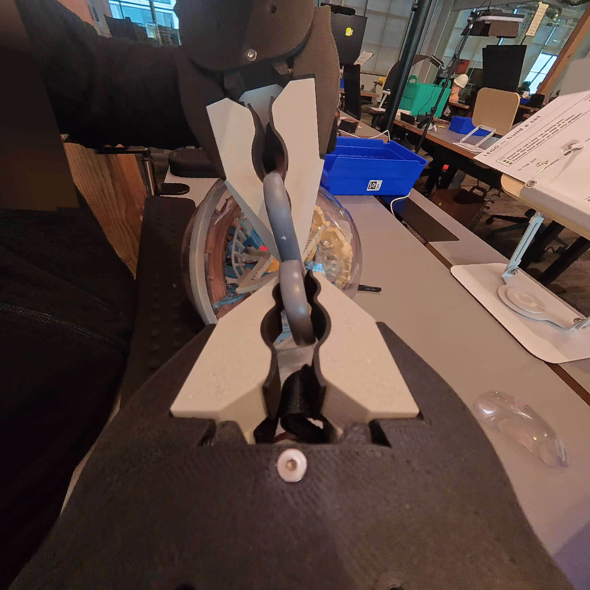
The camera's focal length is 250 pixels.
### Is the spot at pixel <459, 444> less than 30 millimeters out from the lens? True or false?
false

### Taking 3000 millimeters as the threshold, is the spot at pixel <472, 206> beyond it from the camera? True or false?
false

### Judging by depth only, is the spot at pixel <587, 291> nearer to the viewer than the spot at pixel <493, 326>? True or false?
false

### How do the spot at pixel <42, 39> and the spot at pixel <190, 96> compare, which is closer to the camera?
the spot at pixel <190, 96>

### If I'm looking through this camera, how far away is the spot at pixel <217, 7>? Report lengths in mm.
131 millimeters

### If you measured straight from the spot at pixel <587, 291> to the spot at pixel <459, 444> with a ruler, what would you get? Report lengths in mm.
2825 millimeters

